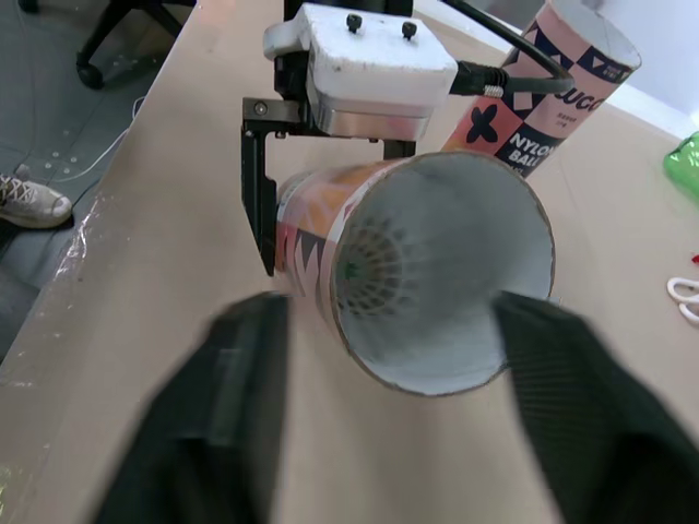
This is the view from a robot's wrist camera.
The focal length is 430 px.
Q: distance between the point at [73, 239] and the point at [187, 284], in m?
~0.058 m
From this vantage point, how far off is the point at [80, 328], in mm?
It's roughly 181 mm from the lens.
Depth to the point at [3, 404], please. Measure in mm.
Estimated at 157 mm.
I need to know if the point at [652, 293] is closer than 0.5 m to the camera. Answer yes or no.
Yes.
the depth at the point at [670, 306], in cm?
About 37.2 cm.
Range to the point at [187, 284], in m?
Its depth is about 0.210 m.
